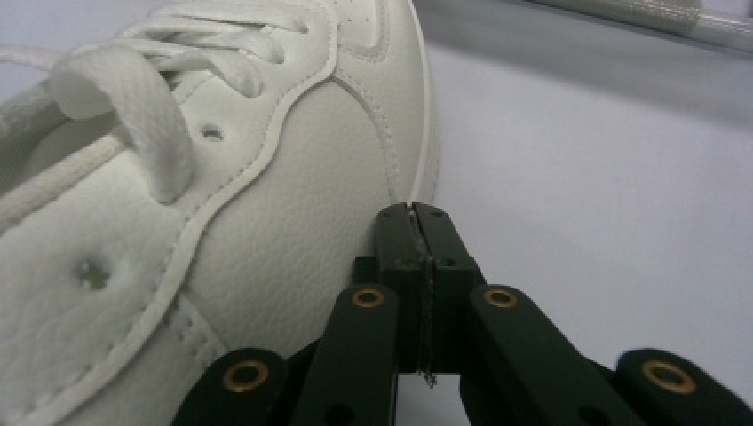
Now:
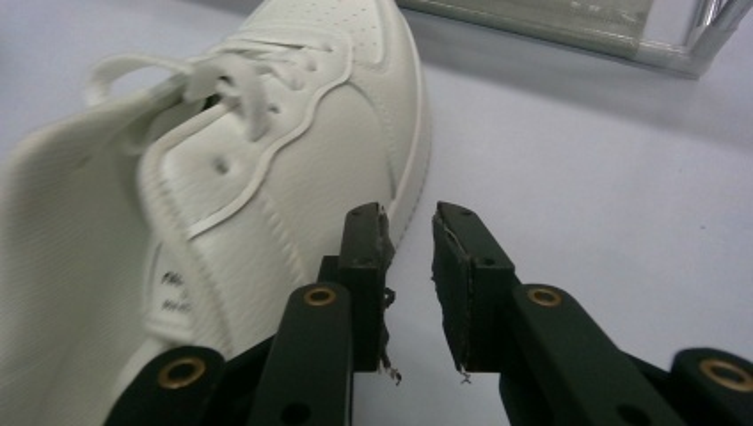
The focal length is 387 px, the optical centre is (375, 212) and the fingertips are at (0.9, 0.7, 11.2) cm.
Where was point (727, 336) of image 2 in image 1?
out of view
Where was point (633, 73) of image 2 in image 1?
[688, 54]
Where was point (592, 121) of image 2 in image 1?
[639, 116]
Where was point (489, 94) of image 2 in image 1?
[509, 82]
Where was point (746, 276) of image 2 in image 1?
out of view
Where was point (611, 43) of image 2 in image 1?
[662, 16]
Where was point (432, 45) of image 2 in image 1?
[436, 18]
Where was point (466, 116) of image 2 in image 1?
[481, 110]
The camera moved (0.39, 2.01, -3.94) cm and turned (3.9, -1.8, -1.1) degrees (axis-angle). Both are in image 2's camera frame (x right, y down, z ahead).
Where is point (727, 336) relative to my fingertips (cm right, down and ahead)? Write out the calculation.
In image 1: out of view, so can't triangulate
Depth: about 14.7 cm
Right of the camera: about 13.5 cm
Down from the camera: about 4.8 cm
From the fingertips = (right, down, depth) - fingertips = (13.5, 4.8, 14.7) - (0.9, 0.7, 11.2) = (12.6, 4.1, 3.5) cm
Is that point where the fingertips would close? no
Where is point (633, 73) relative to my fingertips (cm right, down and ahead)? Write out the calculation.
In image 1: (688, 54)
Lens distortion: small
Without the rotation = (688, 54) rotated by (-3.9, 1.8, 1.1) degrees = (703, 86)
Parallax in x = 703 - 633 = 70 px
Pixels from centre = 703 - 375 = 328 px
Depth = (focal length * move right - pixels from centre * move ahead) / parallax = (387 * 0.39 - 328 * (-3.94)) / 70 = (150.93 - (-1292.32)) / 70 = 1443.25 / 70 = 20.6 cm
Right of the camera = (x - centre x) * depth / focal length = (633 - 375) * 20.6 / 387 = 13.7 cm
Down from the camera = (y - centre y) * depth / focal length = (73 - 212) * 20.6 / 387 = -7.4 cm
From the fingertips = (right, down, depth) - fingertips = (13.7, -7.4, 20.6) - (0.9, 0.7, 11.2) = (12.8, -8.1, 9.4) cm
Is that point where the fingertips would close? no
